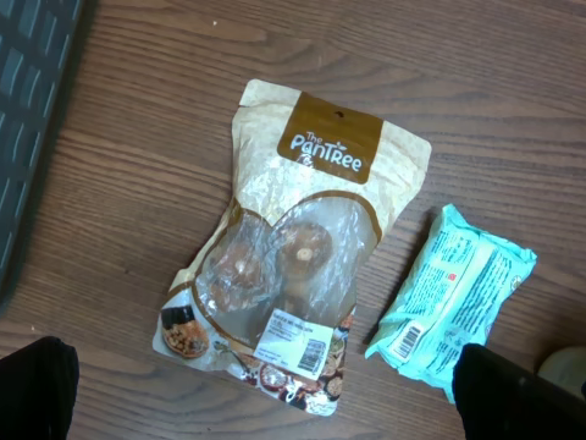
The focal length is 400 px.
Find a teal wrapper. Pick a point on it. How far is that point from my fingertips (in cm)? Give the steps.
Where the fingertips would meet: pixel (257, 361), depth ≈ 9.5 cm
Teal wrapper: pixel (473, 267), depth ≈ 28.2 cm
Ahead = object depth - fingertip depth = 28.2 - 9.5 = 18.7 cm
Right of the fingertips ≈ 15.2 cm
Down from the fingertips ≈ -0.1 cm
Total distance = √(ahead² + right² + down²) = √(18.7² + 15.2² + (-0.1)²) = 24.1 cm
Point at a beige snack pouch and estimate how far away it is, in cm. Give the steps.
Pixel: (255, 319)
Opposite edges: (240, 377), (344, 108)
Span in pixels = √((344 - 240)² + (377 - 108)²) = 288 px
Actual span ≈ 21.6 cm
Depth = focal length · actual span / span in pixels = 400 · 21.6 / 288 = 30.0 cm
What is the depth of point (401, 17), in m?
0.324
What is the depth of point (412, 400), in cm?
30.7
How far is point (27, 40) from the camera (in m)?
0.230
